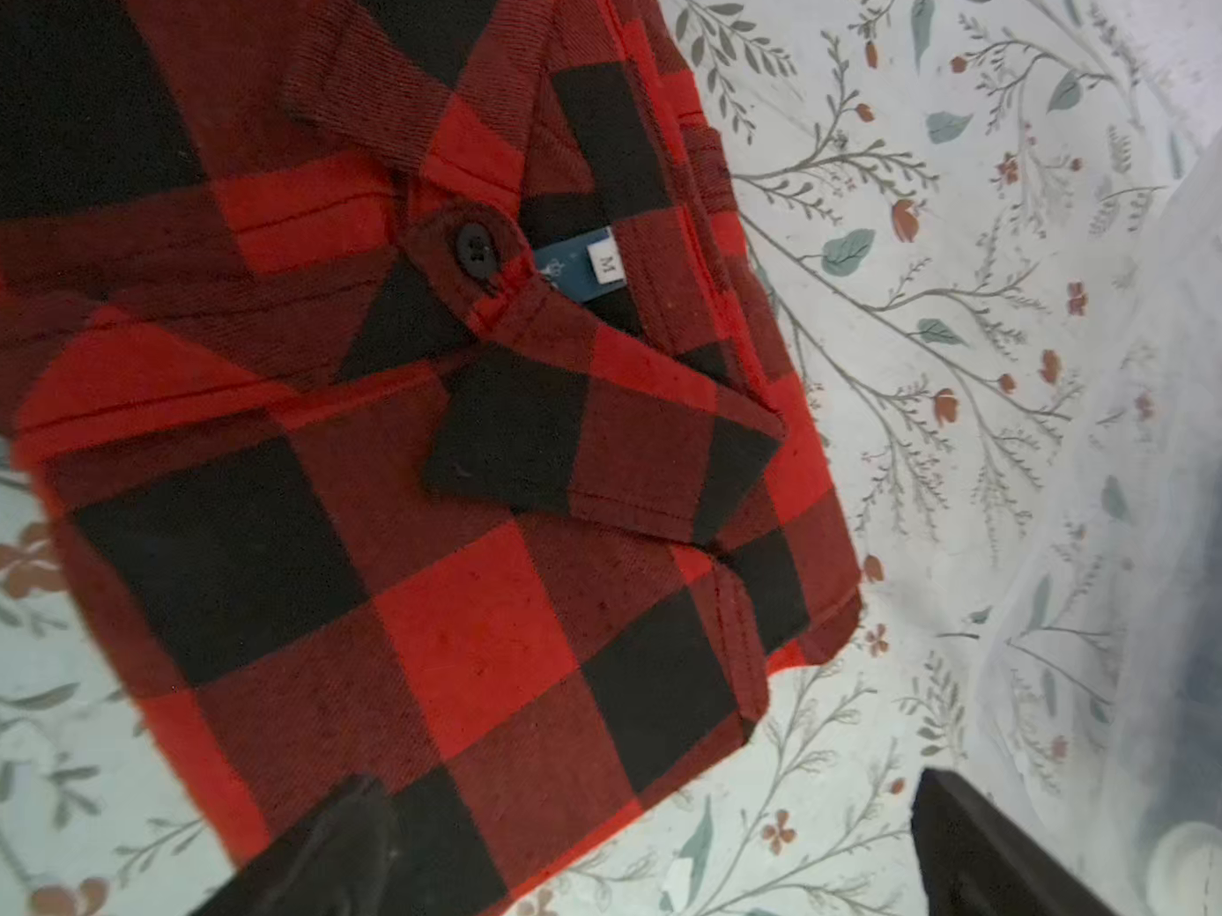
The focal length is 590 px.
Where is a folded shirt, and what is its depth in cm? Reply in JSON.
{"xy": [374, 458], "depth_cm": 13.8}
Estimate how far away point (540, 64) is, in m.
0.154
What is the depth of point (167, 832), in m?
0.134
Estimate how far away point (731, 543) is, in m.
0.175
